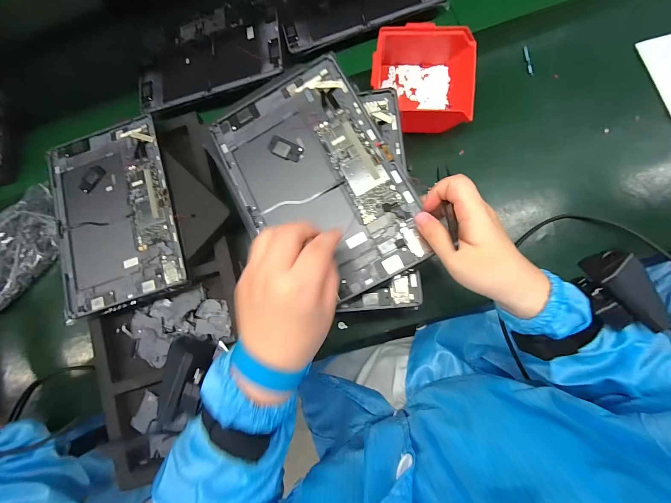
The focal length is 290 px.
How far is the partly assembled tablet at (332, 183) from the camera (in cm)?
32.0
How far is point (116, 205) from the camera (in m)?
0.403
